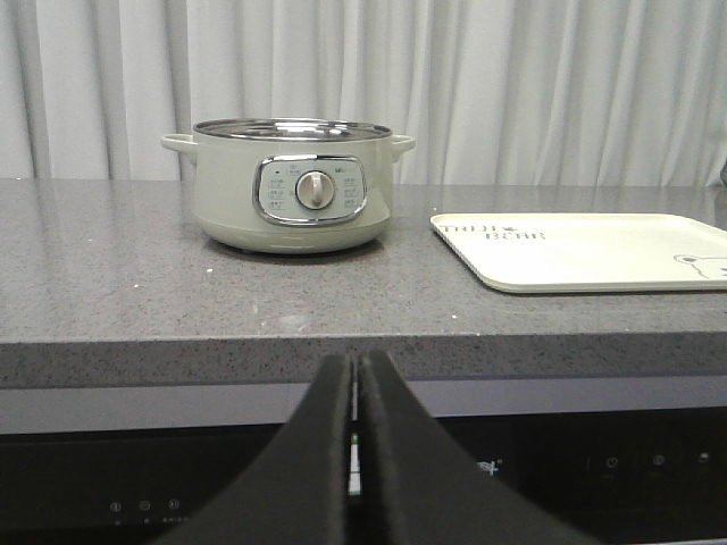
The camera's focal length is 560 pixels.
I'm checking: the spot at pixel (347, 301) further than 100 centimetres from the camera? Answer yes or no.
no

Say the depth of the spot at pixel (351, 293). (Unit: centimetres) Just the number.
53.3

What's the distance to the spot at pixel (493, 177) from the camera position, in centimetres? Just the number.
107.6

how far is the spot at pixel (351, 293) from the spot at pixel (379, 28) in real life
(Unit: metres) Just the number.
0.637

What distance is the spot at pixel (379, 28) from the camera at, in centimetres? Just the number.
99.8

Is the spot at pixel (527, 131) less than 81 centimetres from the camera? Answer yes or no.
no

